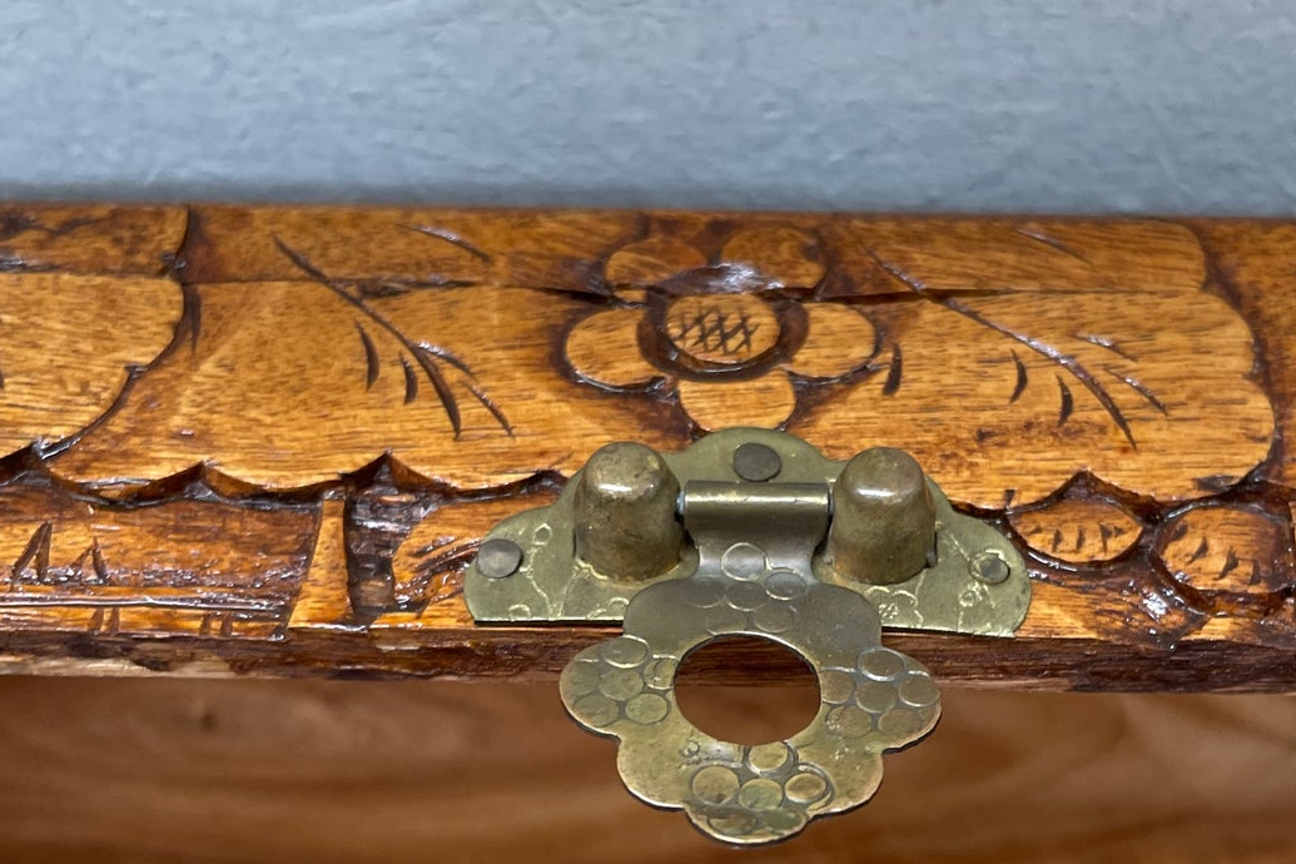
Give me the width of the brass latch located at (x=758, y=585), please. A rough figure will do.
Edge to edge, the brass latch located at (x=758, y=585) spans 5 centimetres.
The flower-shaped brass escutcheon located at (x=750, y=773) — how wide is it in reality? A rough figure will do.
The flower-shaped brass escutcheon located at (x=750, y=773) is roughly 3 centimetres across.
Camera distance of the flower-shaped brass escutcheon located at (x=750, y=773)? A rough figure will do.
From the lens, the flower-shaped brass escutcheon located at (x=750, y=773) is about 20 centimetres away.
